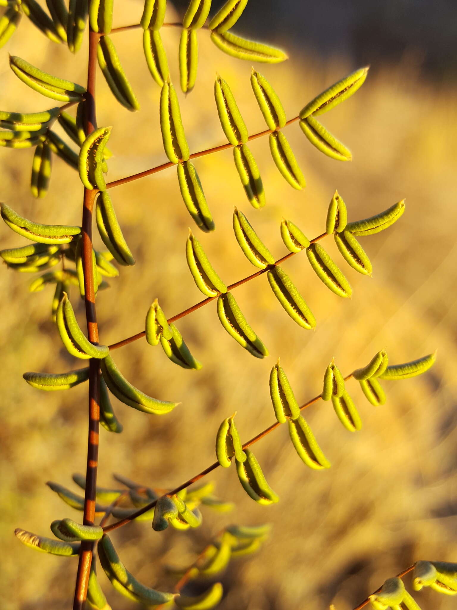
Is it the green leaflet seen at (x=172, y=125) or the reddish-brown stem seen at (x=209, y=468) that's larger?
the reddish-brown stem
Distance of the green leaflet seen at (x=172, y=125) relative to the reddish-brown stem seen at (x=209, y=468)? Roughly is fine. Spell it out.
five centimetres
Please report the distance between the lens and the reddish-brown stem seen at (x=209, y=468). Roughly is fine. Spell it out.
ten centimetres
